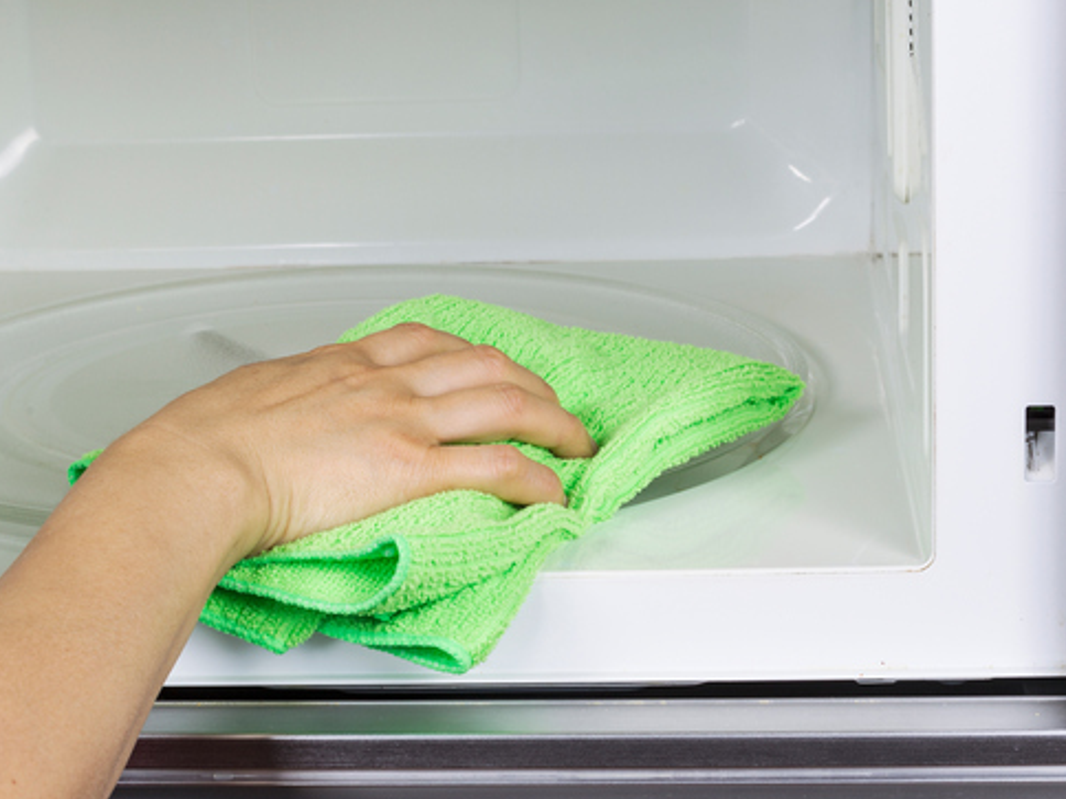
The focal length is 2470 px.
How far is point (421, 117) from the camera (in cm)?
108.9
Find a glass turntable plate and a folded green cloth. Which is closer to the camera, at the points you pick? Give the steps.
Glass turntable plate: pixel (186, 342), depth ≈ 99.1 cm
Folded green cloth: pixel (490, 540), depth ≈ 72.7 cm
Compare the depths: 72.7 < 99.1
Closer to the camera: folded green cloth
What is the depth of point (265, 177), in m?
1.099
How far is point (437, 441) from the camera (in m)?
0.783
